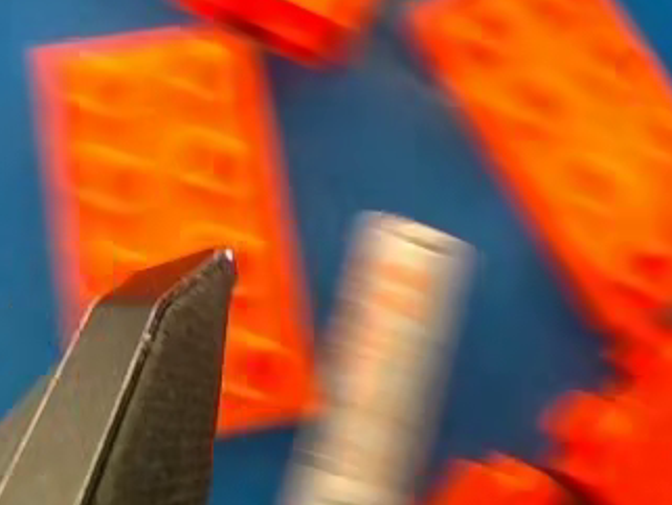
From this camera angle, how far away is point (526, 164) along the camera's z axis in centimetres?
14.2

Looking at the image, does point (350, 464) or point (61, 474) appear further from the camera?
point (350, 464)

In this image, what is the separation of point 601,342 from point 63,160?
95 millimetres

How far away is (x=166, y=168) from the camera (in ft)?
0.443

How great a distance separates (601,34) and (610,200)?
0.033m

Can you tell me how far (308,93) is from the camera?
0.488 feet

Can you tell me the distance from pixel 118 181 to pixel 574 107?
0.080 meters

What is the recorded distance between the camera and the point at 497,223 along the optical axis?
146 mm

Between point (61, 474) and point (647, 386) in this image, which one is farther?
point (647, 386)

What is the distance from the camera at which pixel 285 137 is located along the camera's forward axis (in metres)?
0.146

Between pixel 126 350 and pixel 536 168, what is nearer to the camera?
pixel 126 350

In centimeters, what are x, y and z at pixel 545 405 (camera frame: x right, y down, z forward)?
(3.5, 2.5, 13.7)

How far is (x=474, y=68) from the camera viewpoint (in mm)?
147

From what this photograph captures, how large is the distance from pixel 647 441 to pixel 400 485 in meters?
0.038

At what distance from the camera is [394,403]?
12.6cm

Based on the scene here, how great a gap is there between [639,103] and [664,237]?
25 millimetres

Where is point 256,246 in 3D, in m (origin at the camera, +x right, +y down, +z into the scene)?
(-0.013, -0.001, 0.133)

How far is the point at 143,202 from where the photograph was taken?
0.133 m

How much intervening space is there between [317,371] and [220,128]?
0.043 meters

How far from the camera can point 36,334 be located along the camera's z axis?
13.3cm

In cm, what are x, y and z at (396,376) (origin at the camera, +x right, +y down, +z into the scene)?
(0.9, 1.9, 12.8)
